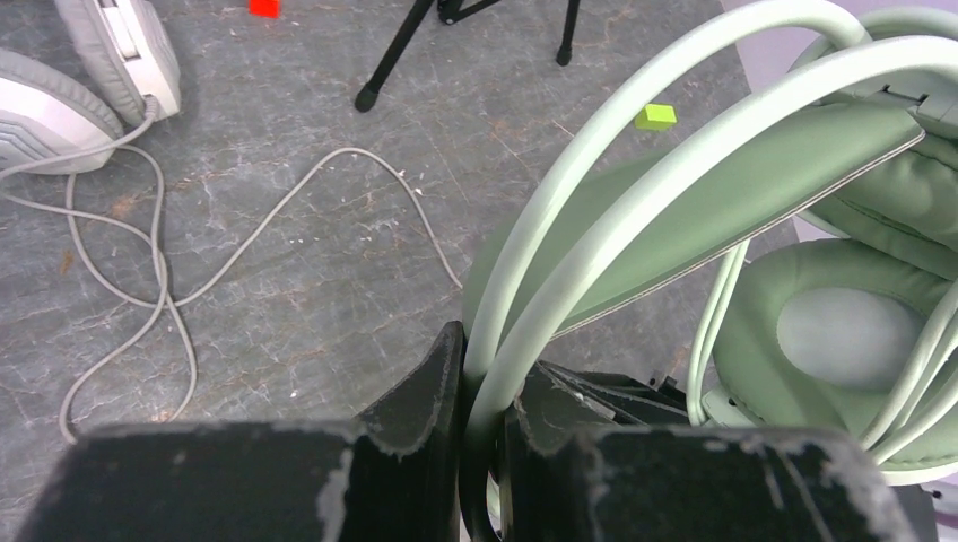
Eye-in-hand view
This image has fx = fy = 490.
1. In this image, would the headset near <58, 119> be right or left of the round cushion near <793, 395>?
left
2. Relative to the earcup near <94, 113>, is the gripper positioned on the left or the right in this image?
right
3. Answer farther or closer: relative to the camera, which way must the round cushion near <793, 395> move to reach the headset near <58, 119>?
farther
